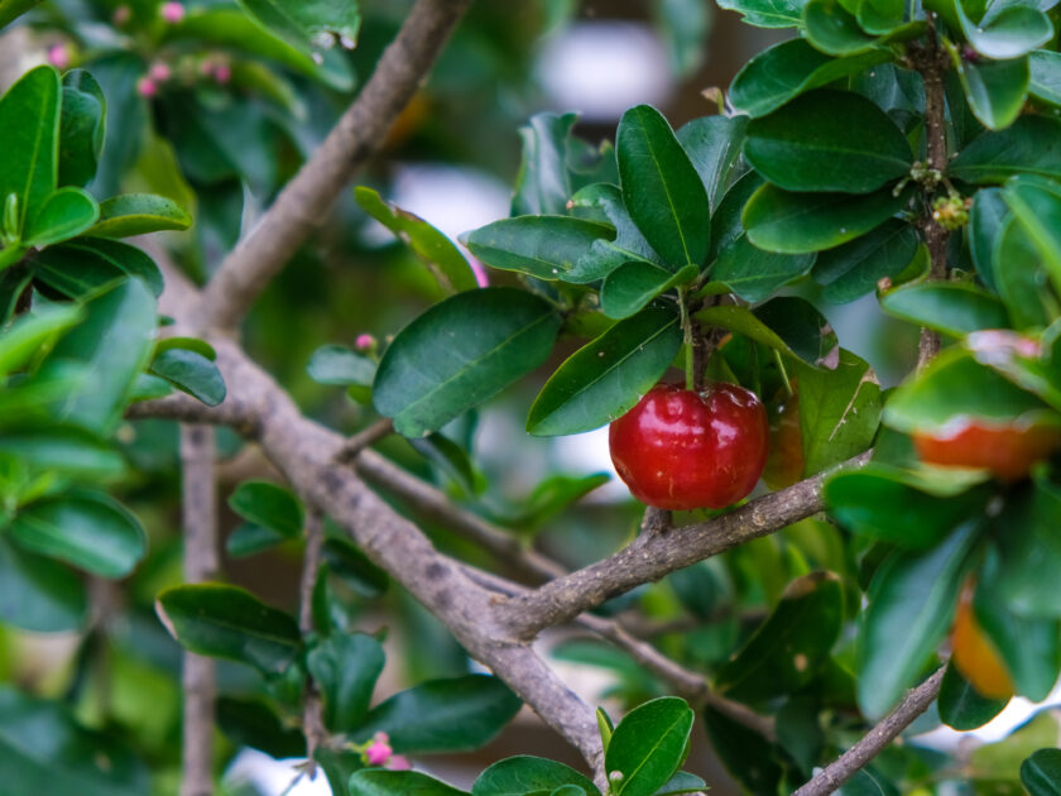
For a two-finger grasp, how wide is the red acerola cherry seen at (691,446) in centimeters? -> 2
